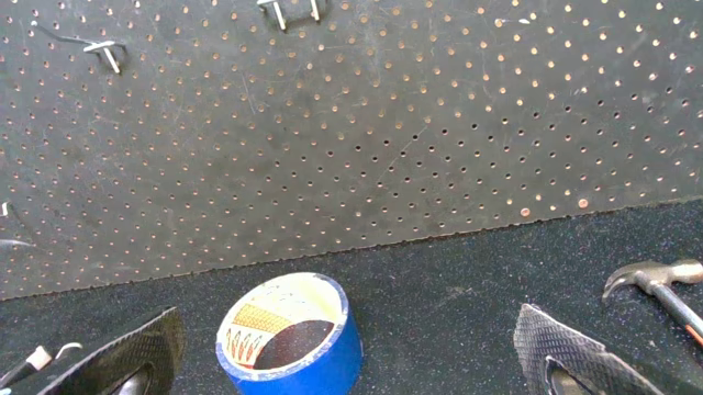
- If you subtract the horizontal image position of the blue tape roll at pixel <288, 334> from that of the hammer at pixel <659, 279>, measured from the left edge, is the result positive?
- Yes
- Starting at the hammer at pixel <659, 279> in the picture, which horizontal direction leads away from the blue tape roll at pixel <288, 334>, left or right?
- Right
